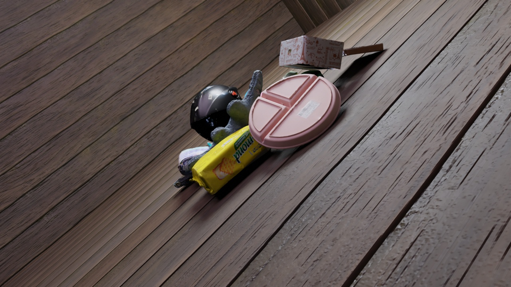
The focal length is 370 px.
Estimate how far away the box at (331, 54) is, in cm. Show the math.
Opposite edges: (284, 40), (381, 51)
Real size ≈ 28.9 cm
Size in pixels = sqrt((381 - 284)^2 + (51 - 40)^2) = 98 px
Distance from the camera = focal length * real size / size in pixels = 370 * 28.9 / 98 = 109.1 cm
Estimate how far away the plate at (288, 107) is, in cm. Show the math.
Opposite edges: (249, 112), (339, 111)
Real size ≈ 21.1 cm
Size in pixels = sqrt((339 - 249)^2 + (112 - 111)^2) = 90 px
Distance from the camera = focal length * real size / size in pixels = 370 * 21.1 / 90 = 86.7 cm
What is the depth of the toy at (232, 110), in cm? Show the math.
Opposite edges: (262, 76), (182, 173)
Real size ≈ 37.1 cm
Size in pixels = sqrt((262 - 182)^2 + (173 - 76)^2) = 126 px
Distance from the camera = focal length * real size / size in pixels = 370 * 37.1 / 126 = 108.9 cm
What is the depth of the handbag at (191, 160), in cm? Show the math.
Opposite edges: (206, 145), (184, 175)
Real size ≈ 12.3 cm
Size in pixels = sqrt((206 - 184)^2 + (175 - 145)^2) = 37 px
Distance from the camera = focal length * real size / size in pixels = 370 * 12.3 / 37 = 123.0 cm
